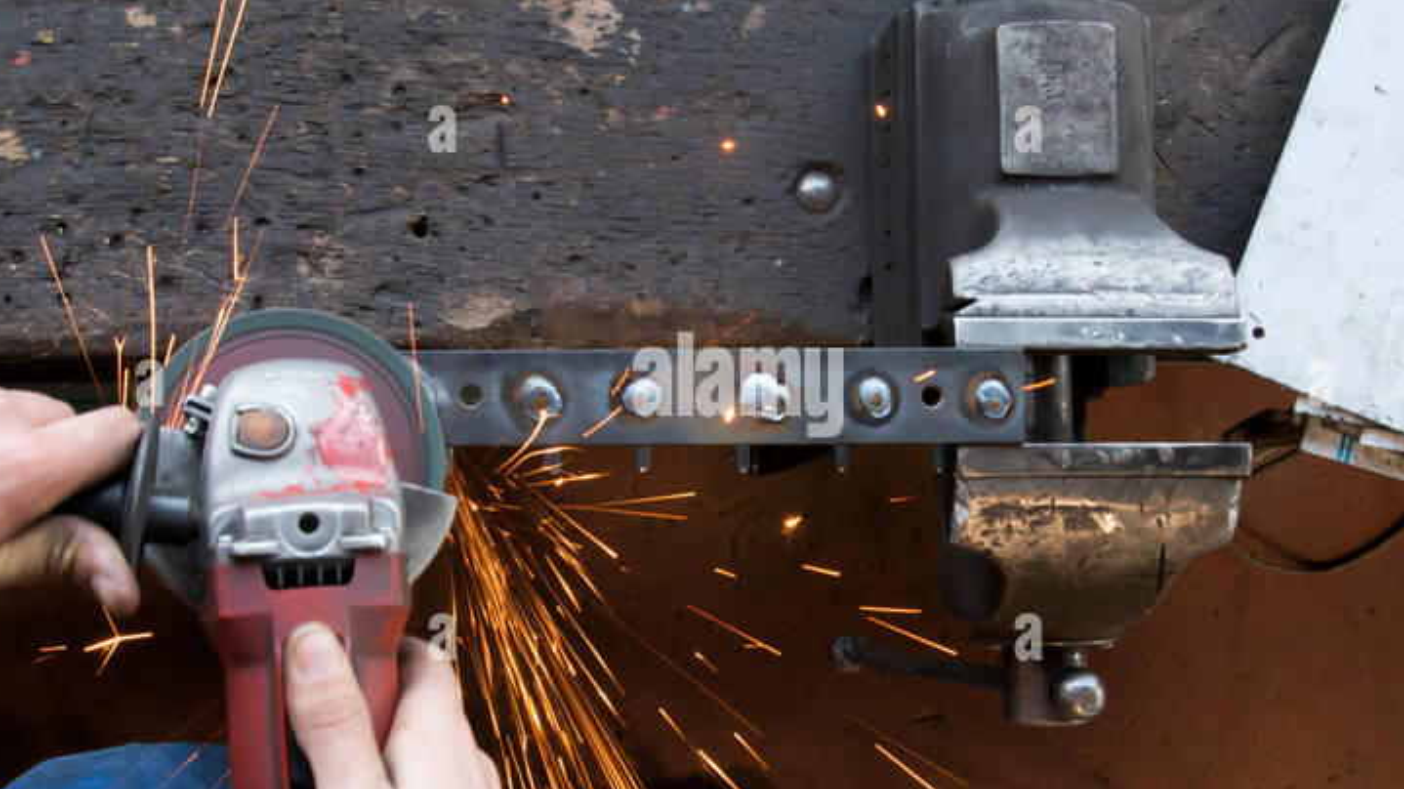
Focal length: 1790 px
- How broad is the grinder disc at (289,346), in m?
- about 0.115 m
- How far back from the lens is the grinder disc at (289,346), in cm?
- about 70.4 cm
